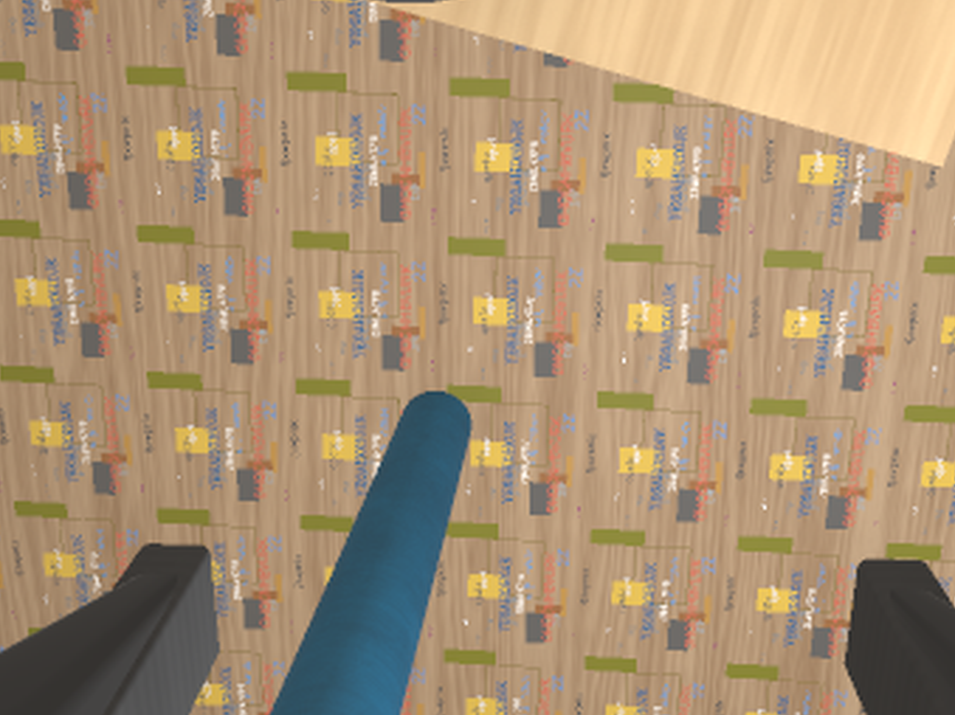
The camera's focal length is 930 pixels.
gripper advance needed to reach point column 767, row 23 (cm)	20.5
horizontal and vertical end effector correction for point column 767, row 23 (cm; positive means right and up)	+6.9, +5.4
